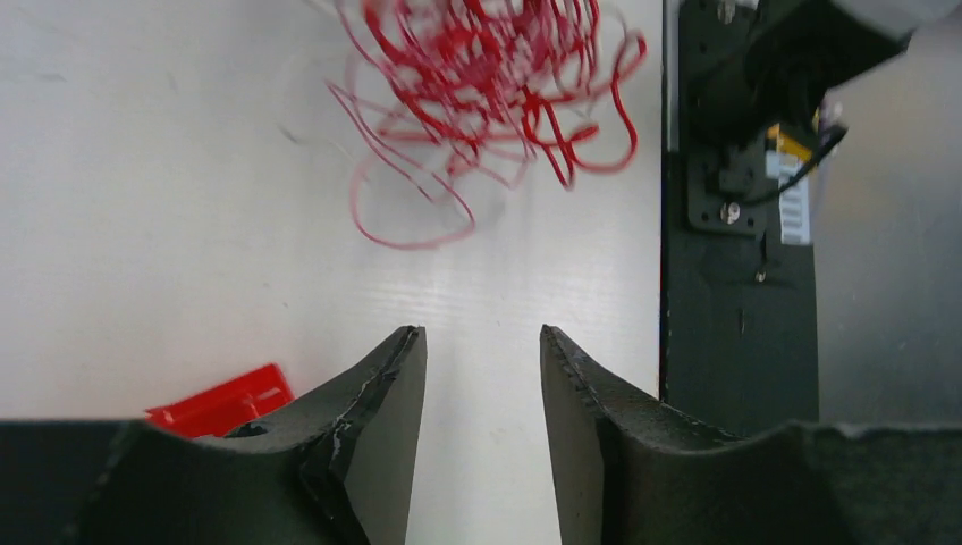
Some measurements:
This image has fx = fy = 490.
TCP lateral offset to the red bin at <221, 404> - left 5.2 in
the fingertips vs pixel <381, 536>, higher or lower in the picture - higher
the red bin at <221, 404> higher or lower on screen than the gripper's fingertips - lower
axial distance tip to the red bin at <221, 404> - 1.1 in
